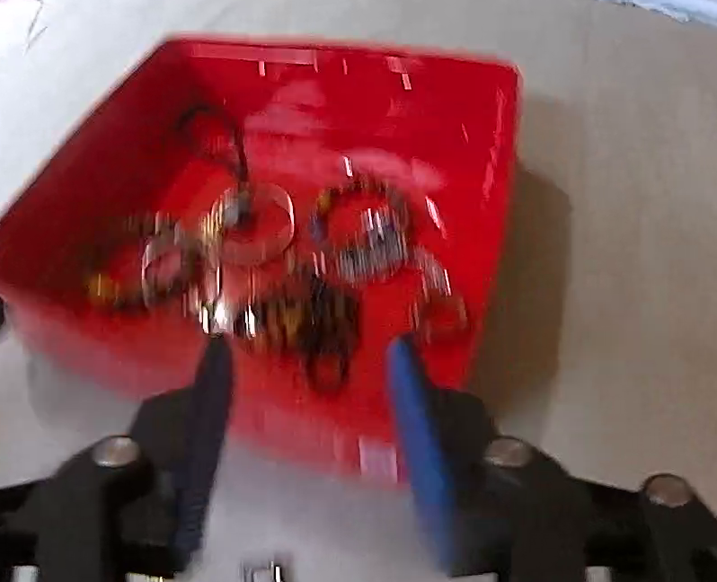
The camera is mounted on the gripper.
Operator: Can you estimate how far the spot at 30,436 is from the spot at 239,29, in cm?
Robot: Approximately 39.9 centimetres.
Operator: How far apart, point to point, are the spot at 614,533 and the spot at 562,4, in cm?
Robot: The distance is about 54.0 centimetres.
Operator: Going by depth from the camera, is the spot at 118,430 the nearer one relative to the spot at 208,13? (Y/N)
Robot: Y.
